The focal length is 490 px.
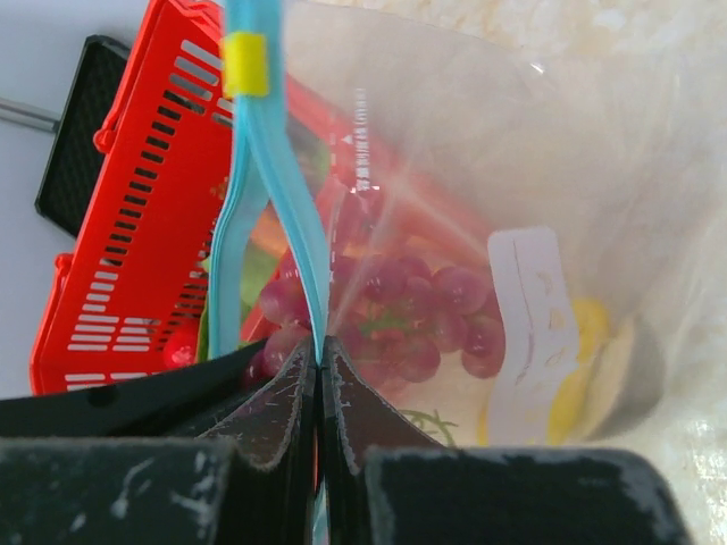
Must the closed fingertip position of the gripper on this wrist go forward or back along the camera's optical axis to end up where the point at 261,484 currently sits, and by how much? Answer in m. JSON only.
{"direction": "back", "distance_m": 0.105}

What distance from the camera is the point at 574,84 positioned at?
0.39 meters

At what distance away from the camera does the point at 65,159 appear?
782mm

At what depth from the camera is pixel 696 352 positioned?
322 millimetres

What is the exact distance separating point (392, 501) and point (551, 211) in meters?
0.37

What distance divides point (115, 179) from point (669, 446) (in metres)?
0.50

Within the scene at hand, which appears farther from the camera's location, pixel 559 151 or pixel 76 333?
pixel 76 333

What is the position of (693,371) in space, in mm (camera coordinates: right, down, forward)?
(209, 63, 322)

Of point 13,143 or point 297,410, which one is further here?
point 13,143

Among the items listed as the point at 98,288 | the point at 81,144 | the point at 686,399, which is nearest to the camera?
the point at 686,399

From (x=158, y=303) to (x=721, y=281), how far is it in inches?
20.76

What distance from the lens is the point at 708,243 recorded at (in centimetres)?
32.5

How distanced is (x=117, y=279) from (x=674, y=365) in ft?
1.68

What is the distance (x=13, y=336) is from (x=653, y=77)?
897mm

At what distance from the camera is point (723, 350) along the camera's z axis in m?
0.31

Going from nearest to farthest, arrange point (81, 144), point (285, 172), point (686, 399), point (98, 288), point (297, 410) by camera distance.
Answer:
point (297, 410) → point (285, 172) → point (686, 399) → point (98, 288) → point (81, 144)

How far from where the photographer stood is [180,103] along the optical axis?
44.9 cm

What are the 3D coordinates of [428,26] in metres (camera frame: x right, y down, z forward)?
(0.061, -0.234, 0.471)

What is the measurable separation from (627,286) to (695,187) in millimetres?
76

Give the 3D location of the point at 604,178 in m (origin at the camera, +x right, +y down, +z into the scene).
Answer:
(0.172, -0.067, 0.360)

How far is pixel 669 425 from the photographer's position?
0.33 meters

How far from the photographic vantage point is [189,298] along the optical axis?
57.9cm

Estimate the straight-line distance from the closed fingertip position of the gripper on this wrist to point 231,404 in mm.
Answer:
37

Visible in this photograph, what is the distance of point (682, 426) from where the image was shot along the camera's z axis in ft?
1.06

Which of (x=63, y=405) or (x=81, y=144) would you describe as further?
(x=81, y=144)

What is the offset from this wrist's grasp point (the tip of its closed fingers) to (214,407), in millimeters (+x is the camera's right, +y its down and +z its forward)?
(-35, 22, 7)

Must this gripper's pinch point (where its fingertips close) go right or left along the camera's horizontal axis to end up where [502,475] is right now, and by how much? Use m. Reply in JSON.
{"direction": "right", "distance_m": 0.022}
